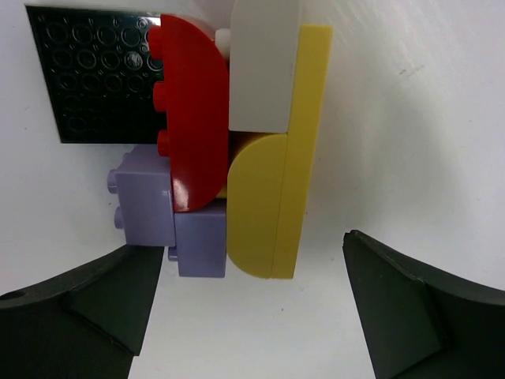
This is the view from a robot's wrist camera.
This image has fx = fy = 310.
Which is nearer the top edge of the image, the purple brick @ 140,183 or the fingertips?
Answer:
the purple brick @ 140,183
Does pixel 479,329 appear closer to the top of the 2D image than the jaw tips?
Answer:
no
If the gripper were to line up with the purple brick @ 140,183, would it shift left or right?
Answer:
left
